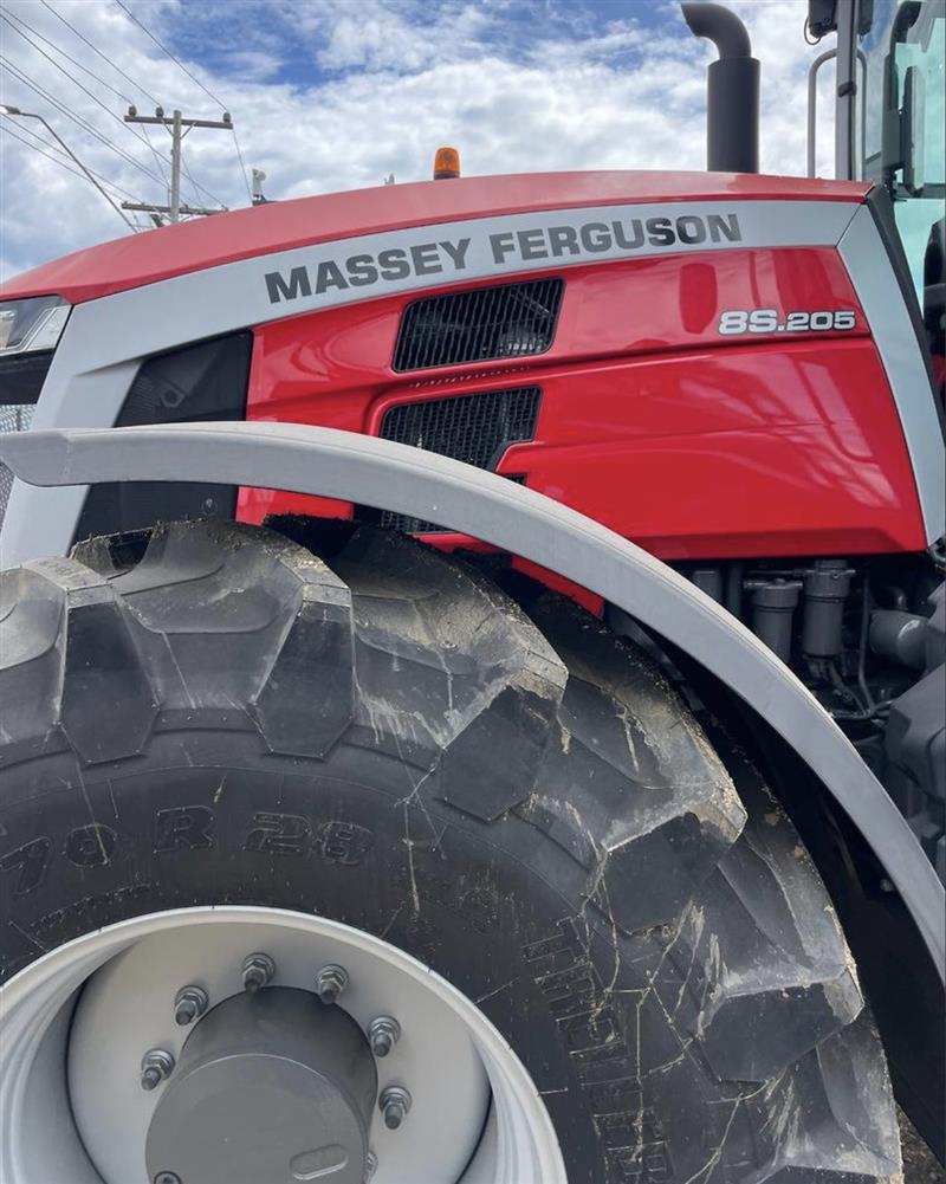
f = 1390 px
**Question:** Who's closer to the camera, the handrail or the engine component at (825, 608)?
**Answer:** engine component

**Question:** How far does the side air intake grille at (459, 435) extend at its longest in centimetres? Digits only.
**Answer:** 34

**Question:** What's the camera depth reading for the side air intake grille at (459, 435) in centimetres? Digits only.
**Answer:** 216

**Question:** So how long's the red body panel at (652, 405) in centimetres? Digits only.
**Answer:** 100

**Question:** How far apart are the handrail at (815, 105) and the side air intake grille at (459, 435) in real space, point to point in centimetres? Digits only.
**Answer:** 121

